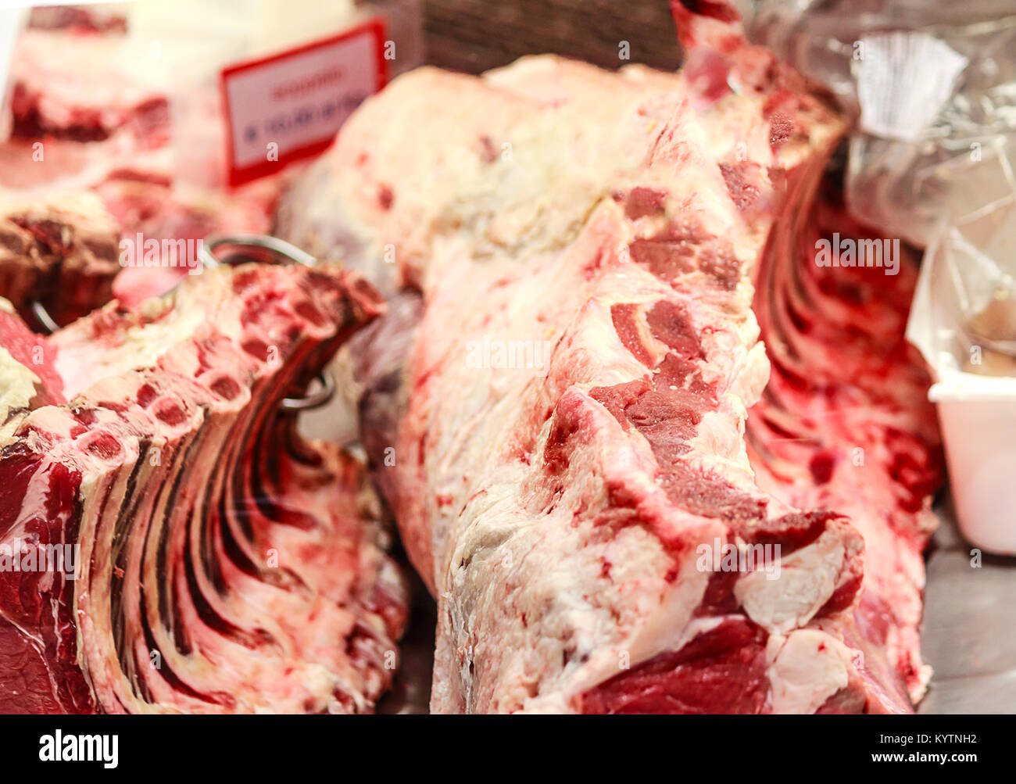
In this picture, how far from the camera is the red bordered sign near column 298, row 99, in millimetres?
I'd estimate 1135 mm.

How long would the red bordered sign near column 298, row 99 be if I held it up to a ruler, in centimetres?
It measures roughly 13.6 cm.

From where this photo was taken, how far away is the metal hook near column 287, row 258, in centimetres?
Approximately 104.2 cm.

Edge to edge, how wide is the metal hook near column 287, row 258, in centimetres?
Something like 6.7 cm.

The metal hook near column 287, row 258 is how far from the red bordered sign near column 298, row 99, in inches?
Roughly 5.9 in.

